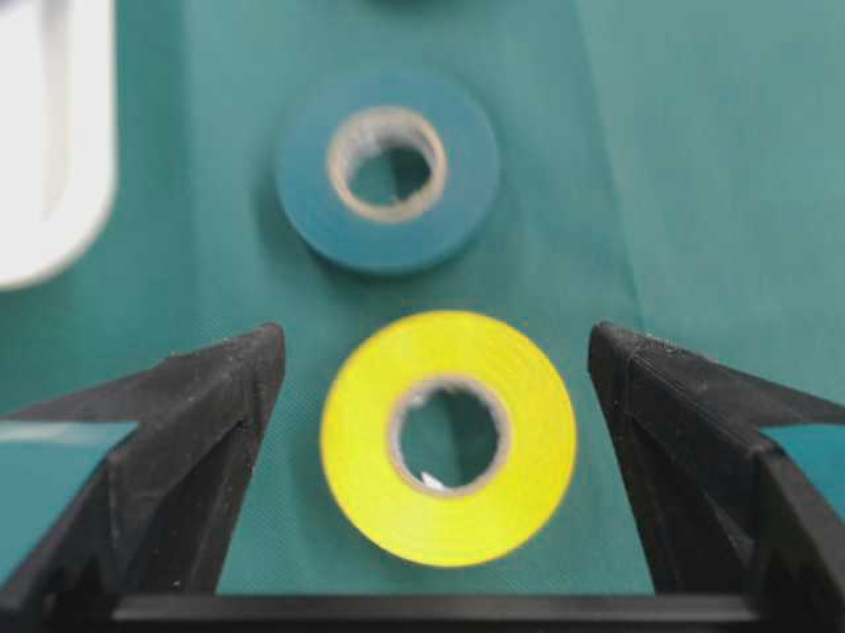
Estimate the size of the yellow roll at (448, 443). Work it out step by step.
True size ≈ 7.5 cm
Edges: (448, 311), (448, 566)
Size in the image = 566 - 311 = 255 px
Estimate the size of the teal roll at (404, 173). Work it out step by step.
True size ≈ 7.2 cm
Edges: (275, 173), (499, 173)
Size in the image = 499 - 275 = 224 px
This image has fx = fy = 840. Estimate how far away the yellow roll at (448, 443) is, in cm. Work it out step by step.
Depth = focal length · true size / size in the image = 840 · 7.5 / 255 = 24.7 cm
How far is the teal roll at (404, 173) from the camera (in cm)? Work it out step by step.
Depth = focal length · true size / size in the image = 840 · 7.2 / 224 = 27.0 cm
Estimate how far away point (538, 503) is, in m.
0.242
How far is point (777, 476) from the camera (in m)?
0.092
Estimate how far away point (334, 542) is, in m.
0.259
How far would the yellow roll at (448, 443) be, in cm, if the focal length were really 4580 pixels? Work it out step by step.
Depth = focal length · true size / size in the image = 4580 · 7.5 / 255 = 134.7 cm
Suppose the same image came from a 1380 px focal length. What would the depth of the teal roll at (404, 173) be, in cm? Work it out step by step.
Depth = focal length · true size / size in the image = 1380 · 7.2 / 224 = 44.4 cm
